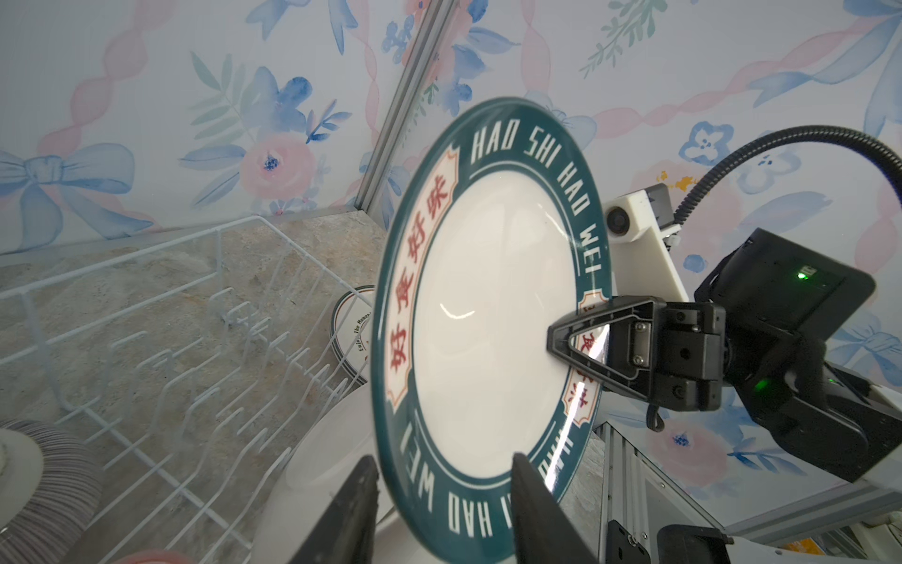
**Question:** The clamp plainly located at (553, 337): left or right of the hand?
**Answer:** Right

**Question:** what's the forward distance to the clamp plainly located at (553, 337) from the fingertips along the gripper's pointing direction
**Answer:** 4.0 inches

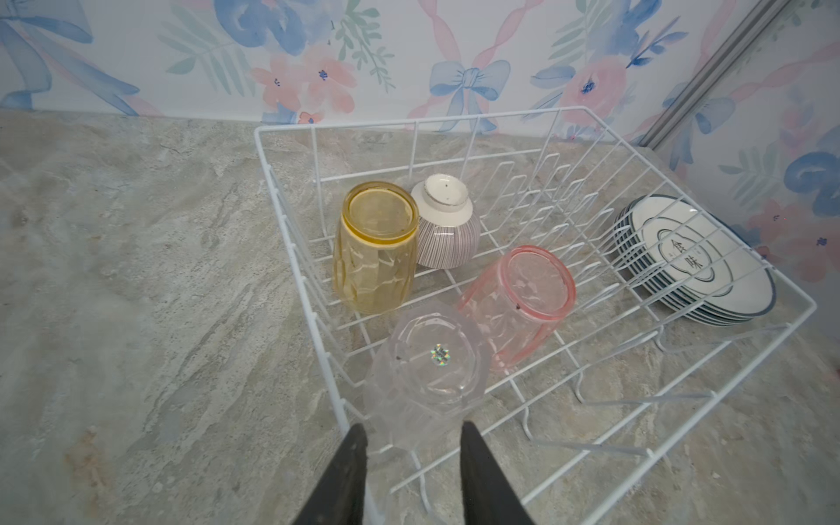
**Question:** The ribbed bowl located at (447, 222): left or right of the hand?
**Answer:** Right

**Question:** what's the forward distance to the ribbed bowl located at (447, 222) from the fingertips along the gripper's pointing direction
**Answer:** 8.9 inches

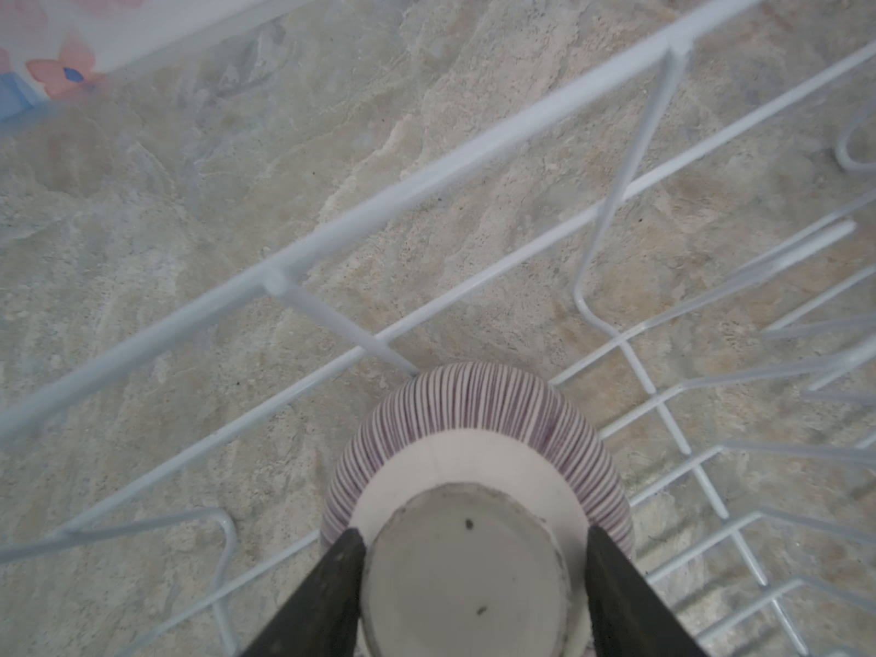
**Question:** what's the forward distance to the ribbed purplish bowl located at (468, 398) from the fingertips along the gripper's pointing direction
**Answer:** 0.7 inches

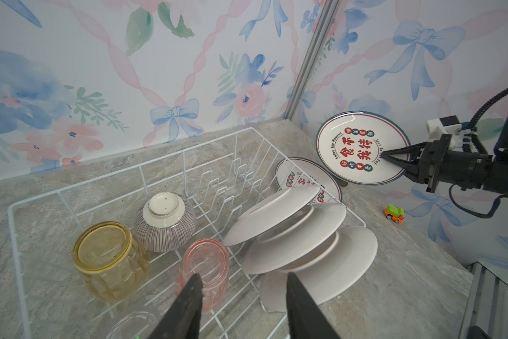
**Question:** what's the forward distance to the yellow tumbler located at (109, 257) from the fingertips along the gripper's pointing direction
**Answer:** 4.2 inches

